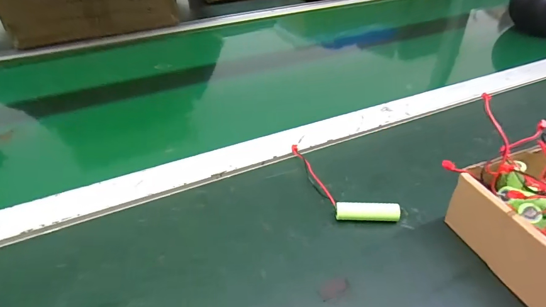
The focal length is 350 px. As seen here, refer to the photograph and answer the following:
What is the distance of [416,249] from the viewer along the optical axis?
0.885 ft

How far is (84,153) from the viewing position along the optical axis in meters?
0.76

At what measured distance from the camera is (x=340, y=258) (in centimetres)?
26.4

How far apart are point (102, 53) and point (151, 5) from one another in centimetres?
14.4

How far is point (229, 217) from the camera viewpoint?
29.6 centimetres

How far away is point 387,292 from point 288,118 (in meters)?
0.81

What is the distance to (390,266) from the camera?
259 millimetres

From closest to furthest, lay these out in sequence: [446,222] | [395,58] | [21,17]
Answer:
1. [446,222]
2. [21,17]
3. [395,58]

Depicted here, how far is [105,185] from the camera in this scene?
334 millimetres

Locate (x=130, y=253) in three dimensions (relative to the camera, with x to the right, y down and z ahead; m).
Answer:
(-0.111, 0.078, 0.274)

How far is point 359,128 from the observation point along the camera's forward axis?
0.39m

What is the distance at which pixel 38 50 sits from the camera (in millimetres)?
655

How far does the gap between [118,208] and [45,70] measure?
0.50m

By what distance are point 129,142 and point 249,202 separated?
0.60m

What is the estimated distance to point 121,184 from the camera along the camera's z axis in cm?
33.3

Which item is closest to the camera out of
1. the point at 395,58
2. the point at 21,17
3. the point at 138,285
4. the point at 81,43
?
the point at 138,285

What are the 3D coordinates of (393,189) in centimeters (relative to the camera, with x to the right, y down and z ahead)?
(11.0, 3.3, 32.2)

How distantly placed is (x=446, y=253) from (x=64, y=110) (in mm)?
725

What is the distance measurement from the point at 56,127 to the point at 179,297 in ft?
2.00

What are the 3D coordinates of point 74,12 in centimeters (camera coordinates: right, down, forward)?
(-36.7, -26.0, 65.0)

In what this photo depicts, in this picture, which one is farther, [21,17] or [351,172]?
[21,17]

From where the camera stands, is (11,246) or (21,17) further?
(21,17)
